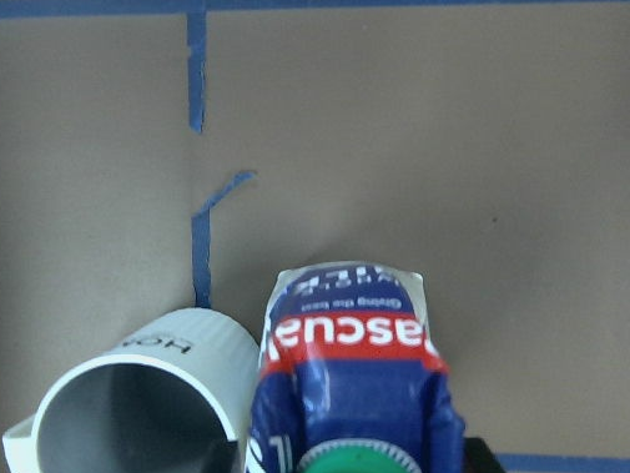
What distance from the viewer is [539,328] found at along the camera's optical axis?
300 mm

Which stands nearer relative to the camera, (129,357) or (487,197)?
(129,357)

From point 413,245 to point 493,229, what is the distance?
4.1 cm

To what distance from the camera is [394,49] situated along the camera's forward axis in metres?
0.29

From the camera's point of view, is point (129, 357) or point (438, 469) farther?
point (129, 357)

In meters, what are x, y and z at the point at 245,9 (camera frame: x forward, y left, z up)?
(0.292, 0.035, 0.114)

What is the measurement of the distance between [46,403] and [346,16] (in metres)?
0.22

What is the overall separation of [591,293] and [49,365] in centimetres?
29.6

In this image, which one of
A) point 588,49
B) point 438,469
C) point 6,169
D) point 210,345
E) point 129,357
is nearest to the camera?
point 438,469

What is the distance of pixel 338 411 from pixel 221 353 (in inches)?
4.70

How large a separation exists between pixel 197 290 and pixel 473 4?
0.660 feet

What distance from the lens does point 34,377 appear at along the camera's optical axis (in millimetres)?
322

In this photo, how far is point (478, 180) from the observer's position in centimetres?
29.4

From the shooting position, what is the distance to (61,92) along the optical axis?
0.30 metres

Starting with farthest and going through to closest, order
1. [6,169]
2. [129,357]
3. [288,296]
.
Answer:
[6,169], [129,357], [288,296]

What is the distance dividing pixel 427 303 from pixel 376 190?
2.57 inches

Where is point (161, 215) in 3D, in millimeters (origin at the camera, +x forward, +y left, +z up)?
(307, 82, 11)

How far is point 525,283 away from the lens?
298 millimetres

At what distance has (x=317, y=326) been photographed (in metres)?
0.15

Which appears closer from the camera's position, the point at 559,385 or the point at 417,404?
the point at 417,404

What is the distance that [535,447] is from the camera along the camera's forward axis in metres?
0.31

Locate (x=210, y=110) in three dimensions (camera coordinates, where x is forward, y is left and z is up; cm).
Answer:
(29.9, 5.4, 6.5)

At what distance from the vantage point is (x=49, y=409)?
219mm
